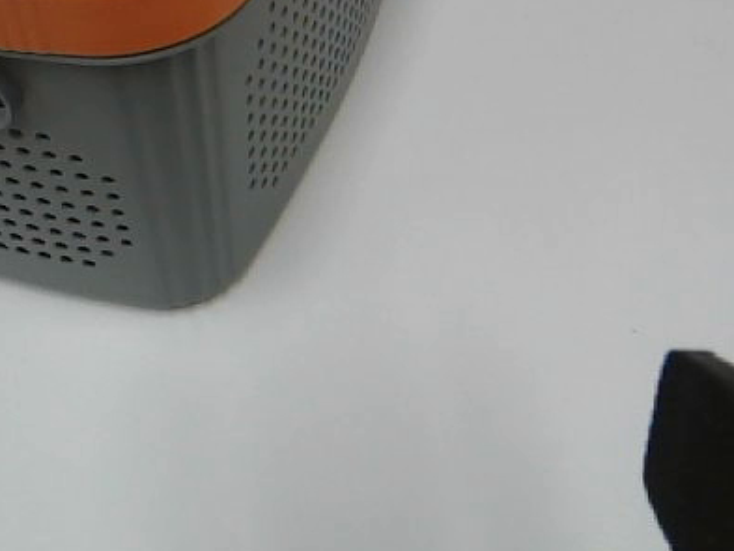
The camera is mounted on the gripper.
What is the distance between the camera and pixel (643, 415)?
around 0.405 m
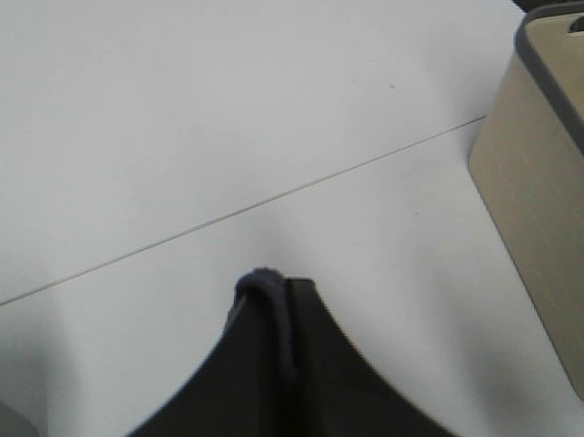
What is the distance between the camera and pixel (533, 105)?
around 0.515 m
